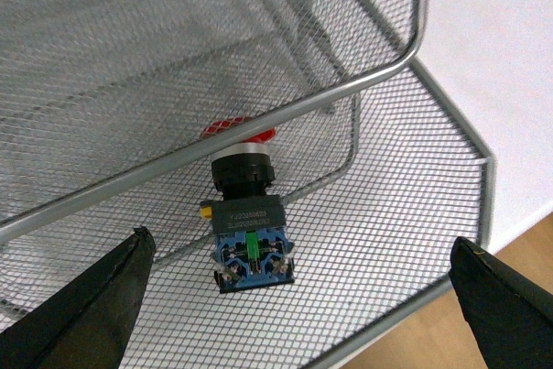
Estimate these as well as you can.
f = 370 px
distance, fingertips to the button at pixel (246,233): 0.066 metres
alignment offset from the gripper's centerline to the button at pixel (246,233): left: 0.016 metres, down: 0.043 metres
